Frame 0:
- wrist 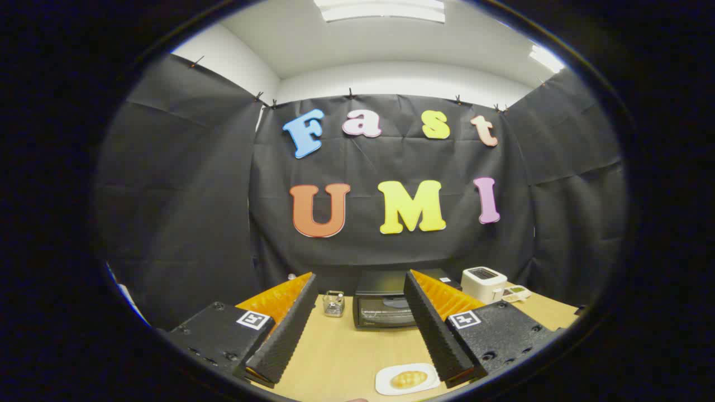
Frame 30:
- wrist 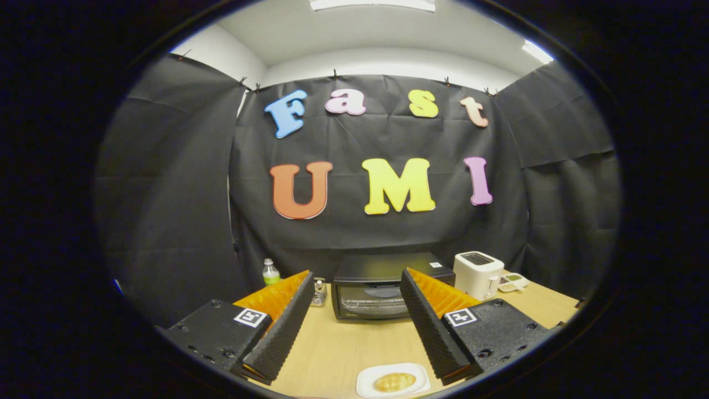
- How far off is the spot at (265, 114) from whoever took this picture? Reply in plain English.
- Its depth is about 32.9 in.
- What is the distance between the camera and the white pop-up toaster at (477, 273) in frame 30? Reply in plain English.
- About 16.9 in.
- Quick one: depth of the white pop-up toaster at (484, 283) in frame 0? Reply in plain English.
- It's about 18.5 in away.
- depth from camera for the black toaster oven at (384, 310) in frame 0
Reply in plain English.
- Looks like 18.4 in.
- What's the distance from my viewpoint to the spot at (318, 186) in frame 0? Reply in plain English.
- It's 36.1 in away.
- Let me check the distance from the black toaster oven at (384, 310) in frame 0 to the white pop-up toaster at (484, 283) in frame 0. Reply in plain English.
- Close to 14.8 in.
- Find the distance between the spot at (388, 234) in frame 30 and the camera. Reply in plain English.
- Around 31.5 in.
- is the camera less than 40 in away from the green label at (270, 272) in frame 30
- Yep.
